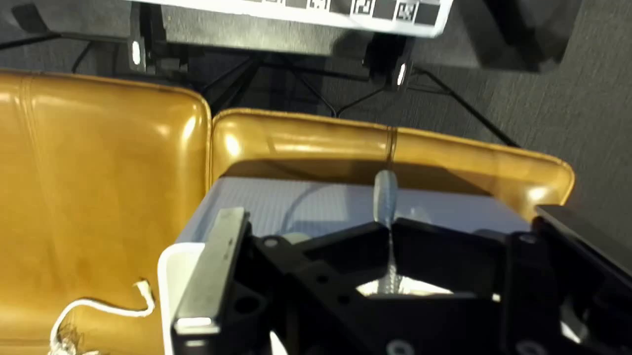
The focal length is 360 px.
If you measured from the camera, how much farther would pixel x=537, y=151 be than pixel x=90, y=311?
Answer:
Something like 70.9 cm.
Tell me how far into the scene pixel x=420, y=83 sits, measured from the camera.
Answer:
113.6 cm from the camera.
Give an estimate of the distance between pixel x=149, y=99 and pixel x=420, y=83.
Answer:
I'd say 91.1 cm.
Using depth, how far is pixel x=453, y=23 from pixel x=478, y=20?
Answer:
approx 2.7 cm
